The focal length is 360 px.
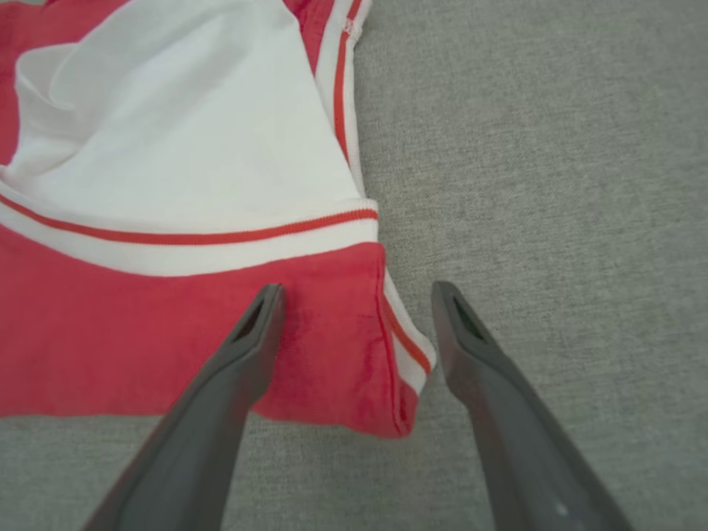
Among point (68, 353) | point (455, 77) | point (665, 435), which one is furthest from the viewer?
point (455, 77)

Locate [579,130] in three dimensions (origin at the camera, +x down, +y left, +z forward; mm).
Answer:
(-49, -82, 133)

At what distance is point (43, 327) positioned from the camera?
4.96 inches

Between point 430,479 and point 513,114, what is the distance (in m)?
0.129

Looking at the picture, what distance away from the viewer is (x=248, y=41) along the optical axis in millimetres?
141

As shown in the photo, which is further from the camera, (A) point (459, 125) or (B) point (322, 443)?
(A) point (459, 125)

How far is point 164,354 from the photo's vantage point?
0.388 ft

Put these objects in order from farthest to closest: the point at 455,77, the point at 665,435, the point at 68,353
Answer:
the point at 455,77, the point at 68,353, the point at 665,435

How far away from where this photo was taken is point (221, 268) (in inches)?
4.89

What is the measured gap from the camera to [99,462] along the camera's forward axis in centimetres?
11.8

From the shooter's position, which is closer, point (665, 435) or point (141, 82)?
point (665, 435)

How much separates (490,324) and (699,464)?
0.066 meters

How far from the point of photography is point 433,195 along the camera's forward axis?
13.0 cm

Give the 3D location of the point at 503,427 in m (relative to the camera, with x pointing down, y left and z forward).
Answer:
(0.030, -0.027, 0.067)

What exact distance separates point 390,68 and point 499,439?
143 millimetres

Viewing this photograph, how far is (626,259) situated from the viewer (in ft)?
0.383

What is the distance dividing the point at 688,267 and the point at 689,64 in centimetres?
8.6

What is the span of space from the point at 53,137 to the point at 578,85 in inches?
8.17

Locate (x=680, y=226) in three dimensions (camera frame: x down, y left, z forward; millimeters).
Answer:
(-13, -106, 118)

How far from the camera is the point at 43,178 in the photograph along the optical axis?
5.41 inches

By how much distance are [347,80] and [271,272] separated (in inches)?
3.23

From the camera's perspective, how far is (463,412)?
0.361 ft

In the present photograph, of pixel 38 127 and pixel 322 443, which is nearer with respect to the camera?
pixel 322 443
